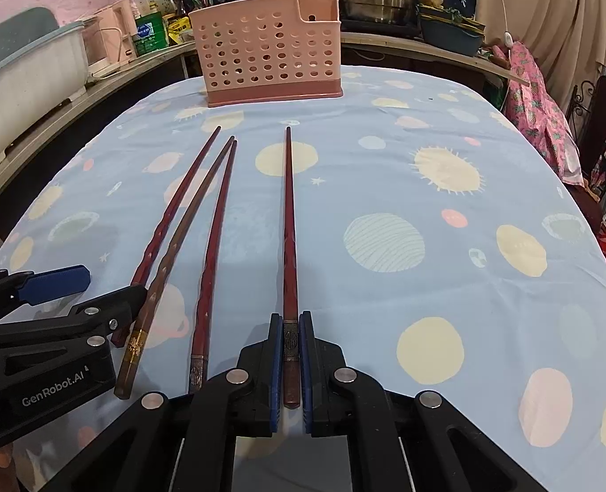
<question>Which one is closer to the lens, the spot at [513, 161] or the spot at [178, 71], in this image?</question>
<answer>spot at [513, 161]</answer>
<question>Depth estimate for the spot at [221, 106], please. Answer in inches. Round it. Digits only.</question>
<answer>13</answer>
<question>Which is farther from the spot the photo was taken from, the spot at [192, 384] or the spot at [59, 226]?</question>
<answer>spot at [59, 226]</answer>
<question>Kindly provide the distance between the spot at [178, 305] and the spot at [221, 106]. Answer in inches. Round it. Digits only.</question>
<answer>11</answer>
